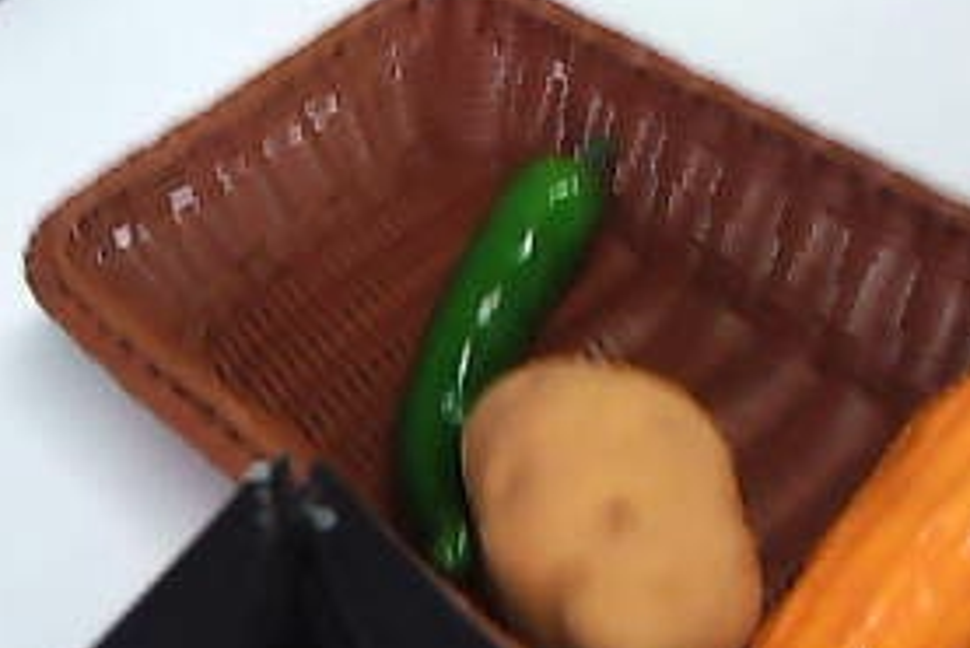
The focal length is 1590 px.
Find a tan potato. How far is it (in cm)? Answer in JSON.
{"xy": [604, 495], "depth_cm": 36.1}
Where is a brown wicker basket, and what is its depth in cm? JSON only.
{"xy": [253, 264], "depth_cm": 49.9}
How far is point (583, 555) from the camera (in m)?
0.353
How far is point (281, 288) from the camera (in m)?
0.500
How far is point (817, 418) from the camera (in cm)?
44.0
